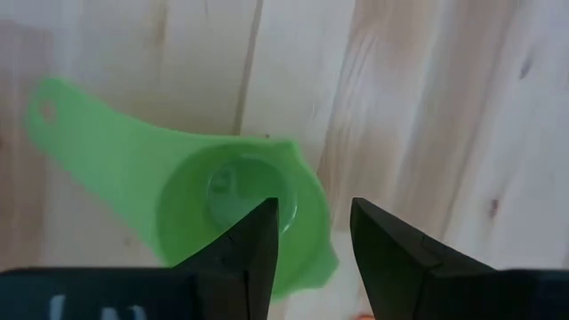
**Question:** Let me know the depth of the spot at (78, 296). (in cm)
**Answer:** 4 cm

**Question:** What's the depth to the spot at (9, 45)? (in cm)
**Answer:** 14 cm

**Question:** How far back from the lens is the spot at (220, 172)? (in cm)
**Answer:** 14 cm

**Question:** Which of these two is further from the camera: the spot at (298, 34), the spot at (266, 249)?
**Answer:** The spot at (298, 34)

